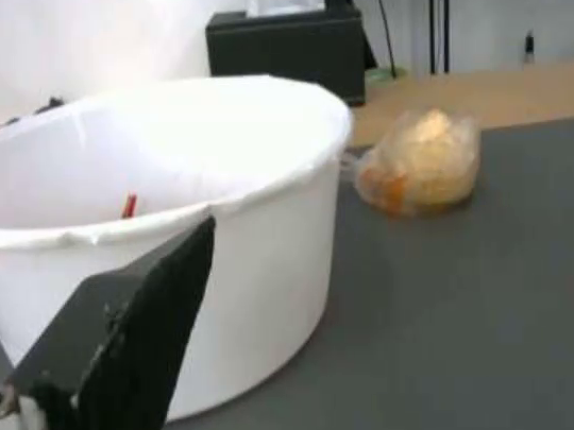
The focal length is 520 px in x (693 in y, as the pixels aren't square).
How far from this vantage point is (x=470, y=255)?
0.35m

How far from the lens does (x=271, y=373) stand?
0.912ft

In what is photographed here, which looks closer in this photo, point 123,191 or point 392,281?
point 392,281

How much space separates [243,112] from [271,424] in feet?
0.67

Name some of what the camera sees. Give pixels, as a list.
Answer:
- white round bowl [149,217]

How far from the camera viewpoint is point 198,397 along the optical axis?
26.1 cm

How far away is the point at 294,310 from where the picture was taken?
0.28 m

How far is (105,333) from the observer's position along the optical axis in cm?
8.7

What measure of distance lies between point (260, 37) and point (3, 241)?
0.49 m

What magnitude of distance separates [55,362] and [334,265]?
11.47 inches

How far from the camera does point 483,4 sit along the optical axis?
121.71 inches

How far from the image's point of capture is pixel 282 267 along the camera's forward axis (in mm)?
256

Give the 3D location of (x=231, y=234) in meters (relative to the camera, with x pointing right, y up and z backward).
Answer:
(-0.023, -0.007, -0.231)

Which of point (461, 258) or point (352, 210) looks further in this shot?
point (352, 210)

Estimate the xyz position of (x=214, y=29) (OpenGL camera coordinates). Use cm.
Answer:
(-8.7, 17.3, -67.4)

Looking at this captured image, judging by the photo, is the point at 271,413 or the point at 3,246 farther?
the point at 271,413

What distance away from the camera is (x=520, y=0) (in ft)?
10.16

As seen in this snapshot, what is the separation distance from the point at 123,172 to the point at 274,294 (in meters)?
0.20
